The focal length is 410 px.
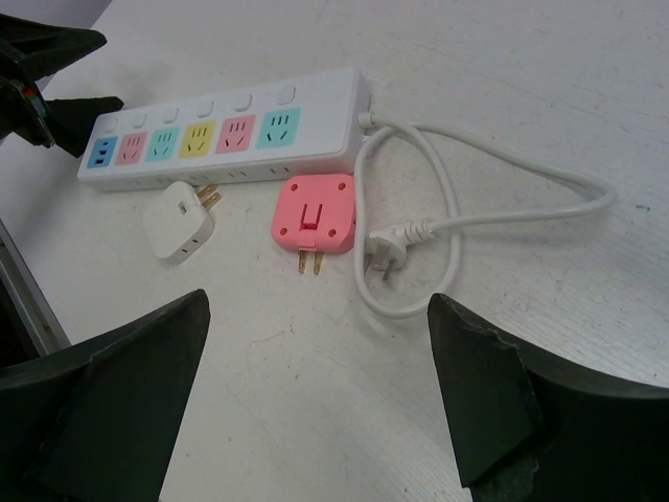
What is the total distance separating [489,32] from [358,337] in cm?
24.4

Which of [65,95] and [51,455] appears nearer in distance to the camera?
[51,455]

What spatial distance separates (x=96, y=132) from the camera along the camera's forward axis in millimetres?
425

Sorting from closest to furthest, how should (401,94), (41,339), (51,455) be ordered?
(51,455) → (401,94) → (41,339)

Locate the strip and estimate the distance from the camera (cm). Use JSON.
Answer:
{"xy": [225, 131], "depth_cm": 34.1}

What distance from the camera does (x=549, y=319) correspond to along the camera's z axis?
0.23 metres

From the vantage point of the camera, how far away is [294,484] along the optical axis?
0.26 metres

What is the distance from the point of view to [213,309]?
327mm

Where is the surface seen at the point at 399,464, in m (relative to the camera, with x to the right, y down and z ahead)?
(0.037, 0.120, 0.235)

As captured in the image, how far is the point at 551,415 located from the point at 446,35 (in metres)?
0.33

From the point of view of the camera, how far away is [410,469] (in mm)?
232

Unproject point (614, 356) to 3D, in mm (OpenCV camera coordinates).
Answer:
(145, 51, 210)

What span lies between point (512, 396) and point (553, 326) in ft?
0.55

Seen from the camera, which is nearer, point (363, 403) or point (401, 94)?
point (363, 403)

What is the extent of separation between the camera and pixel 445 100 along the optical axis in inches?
11.77

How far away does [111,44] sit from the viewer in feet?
1.77

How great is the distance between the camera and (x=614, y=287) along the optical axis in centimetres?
21.9

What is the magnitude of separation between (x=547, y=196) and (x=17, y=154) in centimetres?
64.7
